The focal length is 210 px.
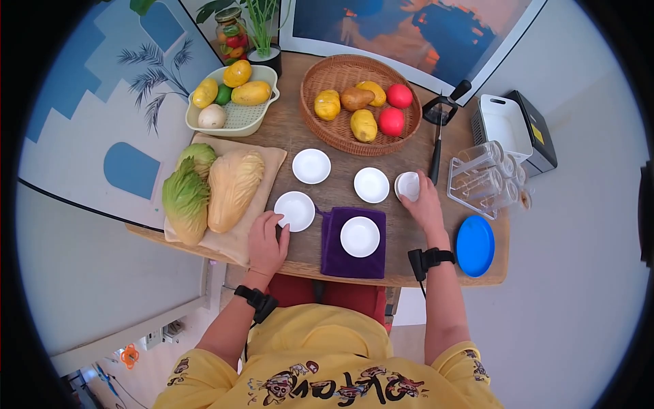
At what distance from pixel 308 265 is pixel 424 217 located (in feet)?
0.87

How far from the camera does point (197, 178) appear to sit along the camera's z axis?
32.1cm

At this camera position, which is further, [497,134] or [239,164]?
[497,134]

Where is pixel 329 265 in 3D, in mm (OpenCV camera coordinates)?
(-13, 109, 437)

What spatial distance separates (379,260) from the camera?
1.501ft

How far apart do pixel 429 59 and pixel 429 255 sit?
0.58 meters

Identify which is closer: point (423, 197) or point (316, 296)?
point (423, 197)

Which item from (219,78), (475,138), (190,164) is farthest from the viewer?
(475,138)

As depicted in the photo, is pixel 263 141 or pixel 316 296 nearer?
pixel 263 141

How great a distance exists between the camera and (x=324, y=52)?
20.96 inches

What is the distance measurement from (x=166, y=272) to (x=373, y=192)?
2.876 feet

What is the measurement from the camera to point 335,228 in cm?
45.0

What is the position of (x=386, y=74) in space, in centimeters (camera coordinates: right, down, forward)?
(16.6, -45.2, 55.6)

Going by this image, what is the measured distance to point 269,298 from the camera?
0.40 meters

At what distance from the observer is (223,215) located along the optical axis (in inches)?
14.48

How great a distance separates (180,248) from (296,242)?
31.1 centimetres

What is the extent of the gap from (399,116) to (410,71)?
281 millimetres

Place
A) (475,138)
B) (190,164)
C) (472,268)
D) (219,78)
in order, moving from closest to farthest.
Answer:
(190,164), (219,78), (472,268), (475,138)

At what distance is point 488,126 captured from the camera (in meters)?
0.52

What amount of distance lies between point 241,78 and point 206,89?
9.3 cm

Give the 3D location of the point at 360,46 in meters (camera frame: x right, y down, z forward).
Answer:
(0.076, -0.518, 0.491)

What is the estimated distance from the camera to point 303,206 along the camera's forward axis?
0.44 m

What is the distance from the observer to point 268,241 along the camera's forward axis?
371mm
